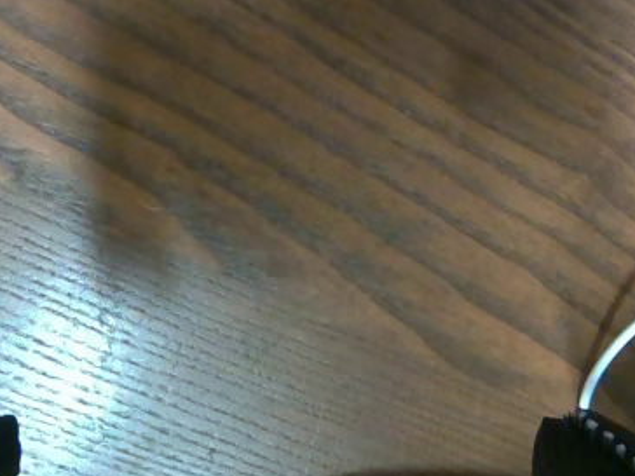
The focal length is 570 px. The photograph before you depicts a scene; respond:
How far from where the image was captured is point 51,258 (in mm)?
150

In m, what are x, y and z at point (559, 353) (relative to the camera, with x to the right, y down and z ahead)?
(0.077, 0.037, 0.185)

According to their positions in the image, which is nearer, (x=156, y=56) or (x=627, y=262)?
(x=156, y=56)

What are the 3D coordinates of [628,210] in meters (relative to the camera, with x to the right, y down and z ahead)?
(0.096, -0.009, 0.180)

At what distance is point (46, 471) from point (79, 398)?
0.025 meters

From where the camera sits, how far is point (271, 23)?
0.150 m

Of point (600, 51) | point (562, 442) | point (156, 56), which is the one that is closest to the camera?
point (562, 442)

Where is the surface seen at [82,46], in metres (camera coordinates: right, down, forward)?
(-0.061, -0.049, 0.142)

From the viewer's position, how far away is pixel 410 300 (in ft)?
0.565

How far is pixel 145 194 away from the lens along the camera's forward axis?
15.2 centimetres

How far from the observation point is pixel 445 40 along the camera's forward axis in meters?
0.160

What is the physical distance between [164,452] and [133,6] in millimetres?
126

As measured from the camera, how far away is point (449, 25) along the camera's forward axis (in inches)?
6.26

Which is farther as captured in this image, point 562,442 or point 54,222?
point 54,222

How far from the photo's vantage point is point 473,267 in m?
0.174

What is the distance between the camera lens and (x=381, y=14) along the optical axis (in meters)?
0.155

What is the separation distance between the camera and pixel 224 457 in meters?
0.170

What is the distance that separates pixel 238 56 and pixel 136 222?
52 millimetres

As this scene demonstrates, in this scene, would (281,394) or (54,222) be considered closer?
(54,222)

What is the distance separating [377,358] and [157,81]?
0.102m

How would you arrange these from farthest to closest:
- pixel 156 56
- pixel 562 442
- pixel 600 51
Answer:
pixel 600 51 > pixel 156 56 > pixel 562 442

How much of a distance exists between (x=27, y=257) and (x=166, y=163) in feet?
0.151

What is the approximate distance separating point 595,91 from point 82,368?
0.555 ft
